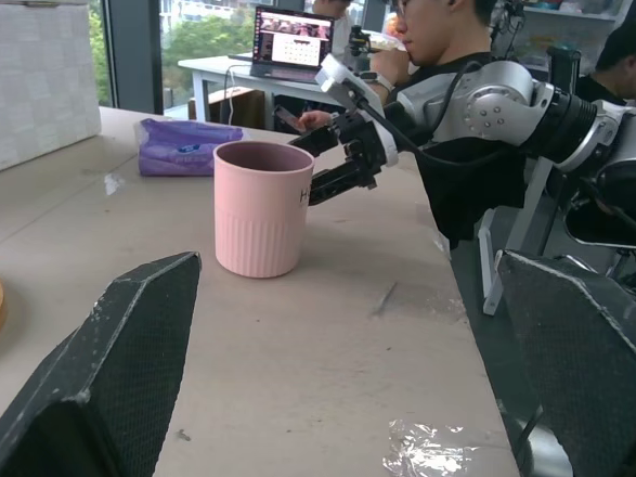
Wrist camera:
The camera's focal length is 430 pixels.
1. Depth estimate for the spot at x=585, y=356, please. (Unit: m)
Approximately 0.071 m.
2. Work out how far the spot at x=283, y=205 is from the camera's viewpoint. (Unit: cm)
The spot at x=283, y=205 sits about 30.7 cm away.
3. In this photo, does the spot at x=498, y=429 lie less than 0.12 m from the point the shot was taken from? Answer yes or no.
no
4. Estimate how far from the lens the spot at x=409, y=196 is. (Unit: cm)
The camera is 52.8 cm from the spot at x=409, y=196.
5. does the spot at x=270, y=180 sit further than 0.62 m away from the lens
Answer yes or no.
no
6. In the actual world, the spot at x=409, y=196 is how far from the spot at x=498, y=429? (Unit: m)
Roughly 0.328 m in a straight line.
